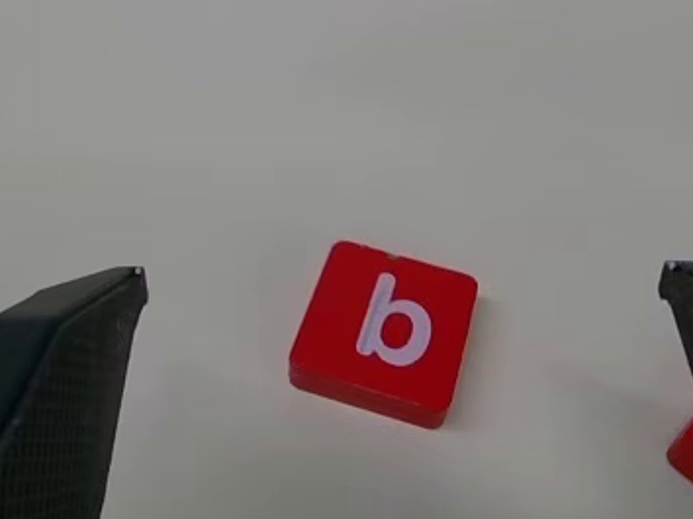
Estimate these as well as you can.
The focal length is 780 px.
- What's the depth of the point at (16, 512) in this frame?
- About 2.6 inches
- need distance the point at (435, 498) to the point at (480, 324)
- About 1.7 inches
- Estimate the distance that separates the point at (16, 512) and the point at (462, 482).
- About 4.0 inches
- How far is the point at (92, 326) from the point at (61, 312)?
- About 0.2 inches
